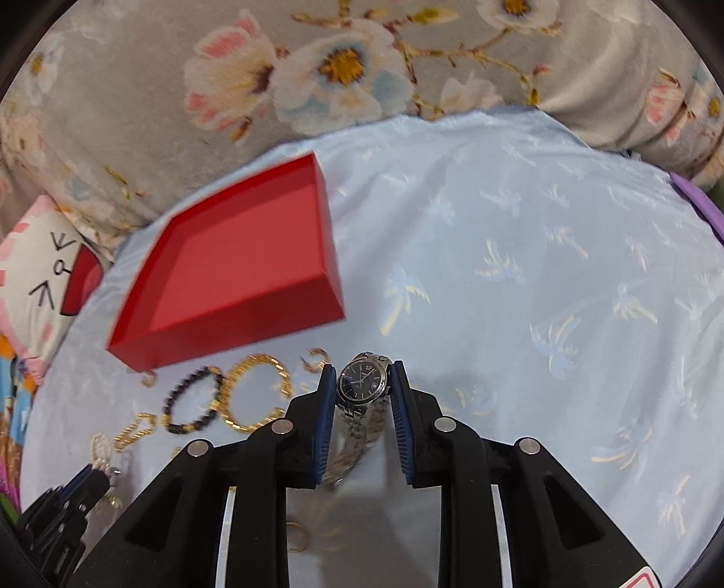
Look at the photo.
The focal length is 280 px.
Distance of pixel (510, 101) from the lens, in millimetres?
349 mm

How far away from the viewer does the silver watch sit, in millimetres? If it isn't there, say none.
119 mm

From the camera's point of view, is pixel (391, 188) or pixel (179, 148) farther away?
pixel (179, 148)

